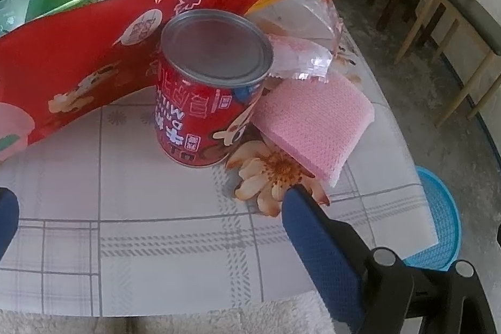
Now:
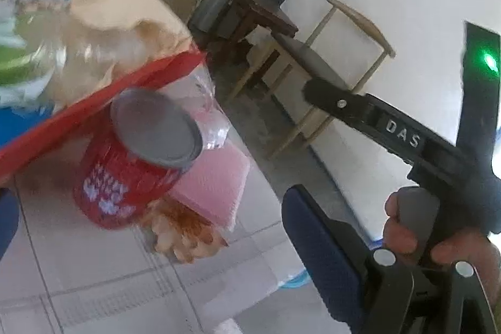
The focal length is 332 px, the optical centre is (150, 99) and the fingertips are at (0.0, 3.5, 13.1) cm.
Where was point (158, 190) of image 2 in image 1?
[216, 117]
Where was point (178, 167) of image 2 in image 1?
[231, 88]
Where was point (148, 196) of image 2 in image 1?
[207, 124]
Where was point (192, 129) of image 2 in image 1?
[264, 50]
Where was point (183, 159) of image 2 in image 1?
[241, 80]
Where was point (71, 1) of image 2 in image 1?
out of view
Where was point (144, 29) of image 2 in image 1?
out of view
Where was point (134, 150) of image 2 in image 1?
[182, 69]
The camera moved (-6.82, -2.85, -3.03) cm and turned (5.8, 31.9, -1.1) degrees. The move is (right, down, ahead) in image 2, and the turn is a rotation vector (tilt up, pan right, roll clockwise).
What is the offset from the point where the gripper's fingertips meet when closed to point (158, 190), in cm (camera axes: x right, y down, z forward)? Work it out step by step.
Same point in image 1: (216, 117)
Lens distortion: small
Corrected for the turn = (216, 117) rotated by (-5.8, -31.9, 1.1) degrees = (24, 153)
Disparity in x = 24 - 158 = -134 px
Pixels from centre = 24 - 150 = -126 px
Depth = (focal length * move right - pixels from centre * move ahead) / disparity = (332 * (-6.82) - (-126) * (-3.03)) / (-134) = (-2264.24 - 381.78) / (-134) = -2646.02 / (-134) = 19.7 cm
Right of the camera = (x - centre x) * depth / focal length = (158 - 150) * 19.7 / 332 = 0.5 cm
Down from the camera = (y - centre y) * depth / focal length = (190 - 99) * 19.7 / 332 = 5.4 cm
From the fingertips = (right, down, depth) - fingertips = (0.5, 5.4, 19.7) - (0.0, 3.5, 13.1) = (0.5, 1.9, 6.6) cm
Between the fingers? no
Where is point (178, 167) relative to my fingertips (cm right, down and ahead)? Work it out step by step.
Same point in image 1: (231, 88)
Lens distortion: small
Corrected for the turn = (231, 88) rotated by (-5.8, -31.9, 1.1) degrees = (41, 122)
Disparity in x = 41 - 178 = -137 px
Pixels from centre = 41 - 150 = -109 px
Depth = (focal length * move right - pixels from centre * move ahead) / disparity = (332 * (-6.82) - (-109) * (-3.03)) / (-137) = (-2264.24 - 330.27) / (-137) = -2594.51 / (-137) = 18.9 cm
Right of the camera = (x - centre x) * depth / focal length = (178 - 150) * 18.9 / 332 = 1.6 cm
Down from the camera = (y - centre y) * depth / focal length = (167 - 99) * 18.9 / 332 = 3.9 cm
From the fingertips = (right, down, depth) - fingertips = (1.6, 3.9, 18.9) - (0.0, 3.5, 13.1) = (1.6, 0.4, 5.8) cm
Between the fingers? no
